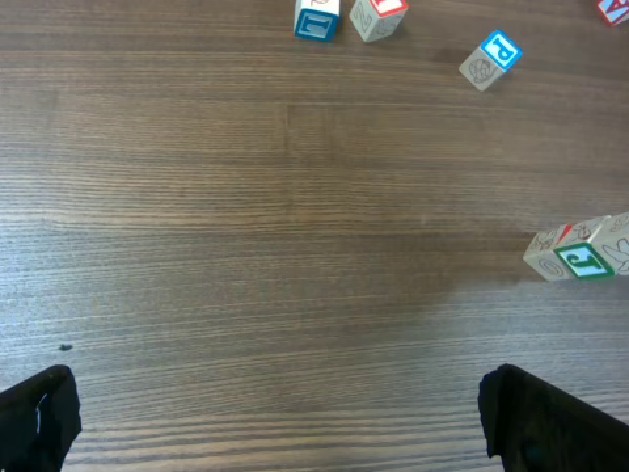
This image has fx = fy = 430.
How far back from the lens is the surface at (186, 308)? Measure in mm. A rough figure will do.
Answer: 272 mm.
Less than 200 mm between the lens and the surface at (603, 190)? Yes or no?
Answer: No.
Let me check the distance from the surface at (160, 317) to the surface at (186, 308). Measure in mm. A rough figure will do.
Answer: 17 mm.
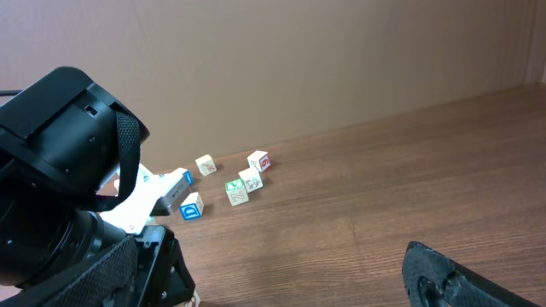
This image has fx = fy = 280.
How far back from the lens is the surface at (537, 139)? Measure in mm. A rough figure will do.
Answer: 408 mm.
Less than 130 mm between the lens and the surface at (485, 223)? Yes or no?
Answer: No.
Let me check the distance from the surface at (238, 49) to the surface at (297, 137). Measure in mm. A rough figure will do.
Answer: 229 mm.
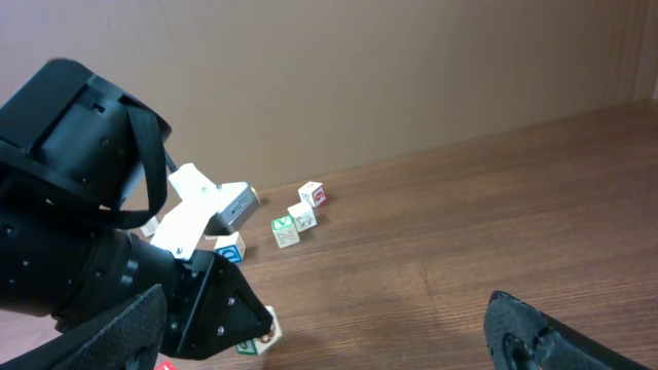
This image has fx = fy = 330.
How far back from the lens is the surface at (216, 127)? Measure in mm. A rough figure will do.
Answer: 601 mm.
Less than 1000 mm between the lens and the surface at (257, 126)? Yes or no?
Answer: Yes.
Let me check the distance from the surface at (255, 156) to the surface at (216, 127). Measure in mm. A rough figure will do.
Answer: 86 mm.
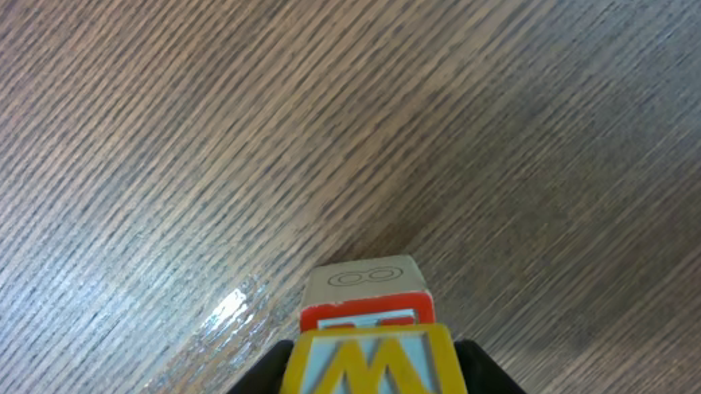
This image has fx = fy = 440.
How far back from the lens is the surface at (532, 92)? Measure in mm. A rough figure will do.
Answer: 119 mm.
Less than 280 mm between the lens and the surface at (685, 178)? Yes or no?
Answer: Yes.
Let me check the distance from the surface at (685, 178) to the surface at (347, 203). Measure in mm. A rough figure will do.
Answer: 99 mm.
